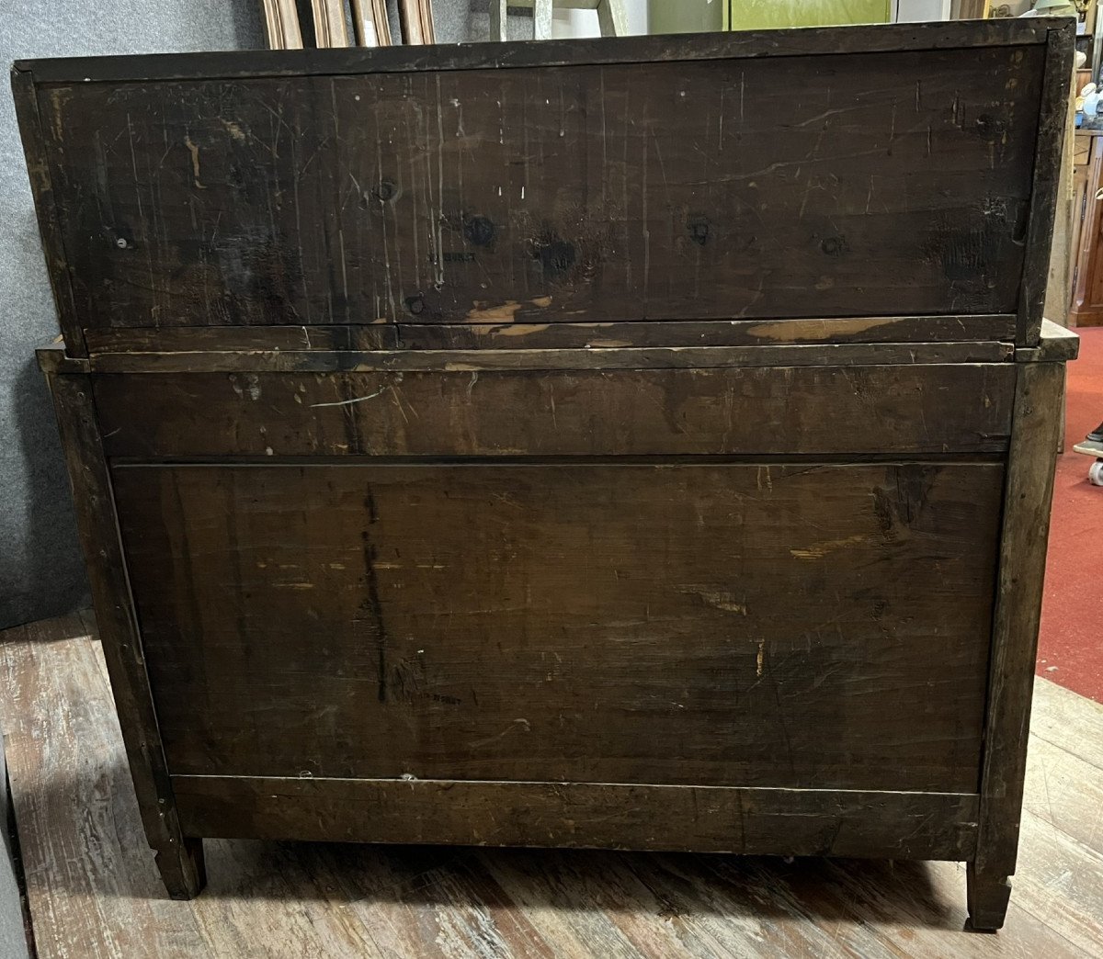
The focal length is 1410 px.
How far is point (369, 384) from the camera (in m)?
1.57
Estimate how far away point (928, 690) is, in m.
1.63
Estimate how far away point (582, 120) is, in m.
1.47
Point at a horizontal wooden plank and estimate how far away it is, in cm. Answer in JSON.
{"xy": [530, 50], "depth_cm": 144.8}
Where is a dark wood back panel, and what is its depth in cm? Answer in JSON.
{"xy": [550, 186], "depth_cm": 149.6}
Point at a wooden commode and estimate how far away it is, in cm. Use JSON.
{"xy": [562, 434], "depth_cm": 157.0}
